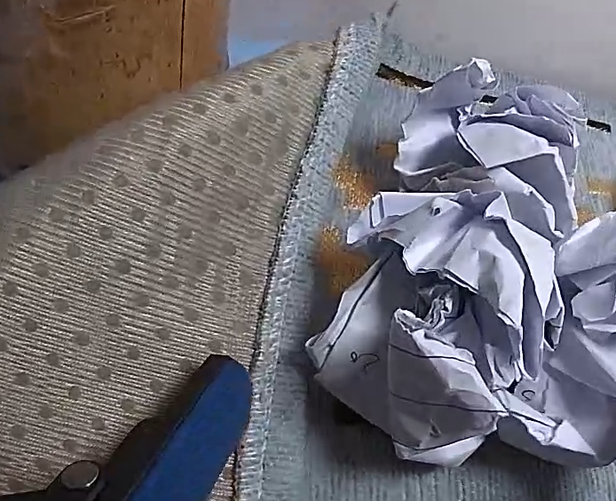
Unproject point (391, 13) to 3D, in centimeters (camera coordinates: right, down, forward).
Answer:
(2.9, -9.0, 19.4)

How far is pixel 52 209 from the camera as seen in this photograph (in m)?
0.113

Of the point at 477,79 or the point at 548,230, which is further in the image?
the point at 477,79

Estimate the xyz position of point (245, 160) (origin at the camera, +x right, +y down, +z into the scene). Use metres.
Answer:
(-0.016, -0.022, 0.136)

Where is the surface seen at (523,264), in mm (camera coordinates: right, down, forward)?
(41, 3, 100)

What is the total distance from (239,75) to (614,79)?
0.167 metres

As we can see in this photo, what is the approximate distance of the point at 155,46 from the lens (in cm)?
12.5

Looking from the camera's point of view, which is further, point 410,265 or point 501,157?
point 501,157

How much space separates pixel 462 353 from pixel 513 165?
6.0 cm

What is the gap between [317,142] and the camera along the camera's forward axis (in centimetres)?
14.6

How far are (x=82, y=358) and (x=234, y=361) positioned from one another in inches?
1.33

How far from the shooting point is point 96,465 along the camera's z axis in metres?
0.082

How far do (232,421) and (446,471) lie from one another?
0.175 ft

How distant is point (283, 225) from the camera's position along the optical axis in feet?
0.455

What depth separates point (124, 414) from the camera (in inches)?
4.34

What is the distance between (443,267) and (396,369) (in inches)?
0.87

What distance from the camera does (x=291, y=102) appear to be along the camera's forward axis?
14.6cm

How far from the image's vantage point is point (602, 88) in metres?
0.209

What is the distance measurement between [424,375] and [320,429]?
0.144ft

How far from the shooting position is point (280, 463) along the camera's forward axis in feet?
0.384
